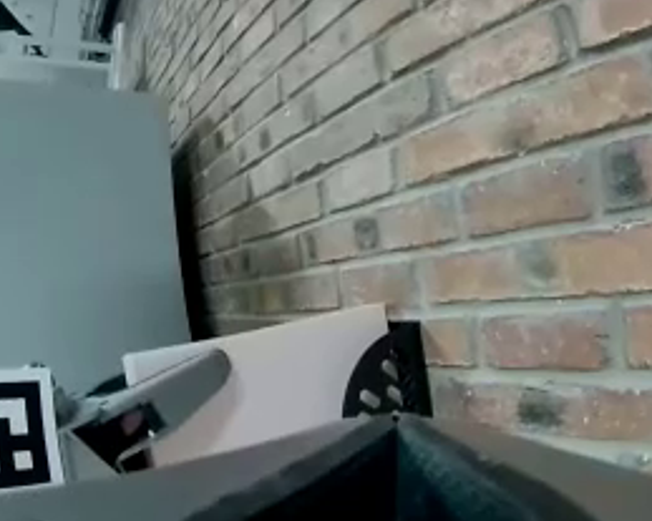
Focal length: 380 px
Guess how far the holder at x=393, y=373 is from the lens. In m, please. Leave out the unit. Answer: 0.342
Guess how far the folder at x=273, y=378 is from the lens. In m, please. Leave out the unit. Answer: 0.297
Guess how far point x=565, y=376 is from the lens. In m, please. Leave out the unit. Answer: 0.252
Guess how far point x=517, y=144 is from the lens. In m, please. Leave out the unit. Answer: 0.262
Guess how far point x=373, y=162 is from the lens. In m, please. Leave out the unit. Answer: 0.387
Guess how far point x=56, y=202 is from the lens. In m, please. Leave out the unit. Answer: 0.579
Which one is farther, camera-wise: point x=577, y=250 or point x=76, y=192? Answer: point x=76, y=192
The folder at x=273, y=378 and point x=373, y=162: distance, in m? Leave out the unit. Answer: 0.233
